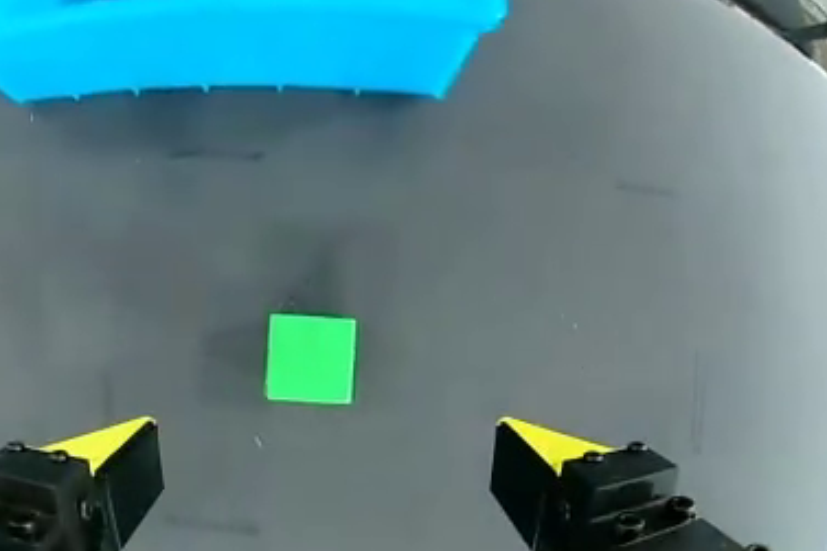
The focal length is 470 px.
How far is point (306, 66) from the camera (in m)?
0.174
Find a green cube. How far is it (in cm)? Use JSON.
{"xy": [308, 345], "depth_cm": 15.0}
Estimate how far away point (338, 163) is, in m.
0.188
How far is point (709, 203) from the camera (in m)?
0.200
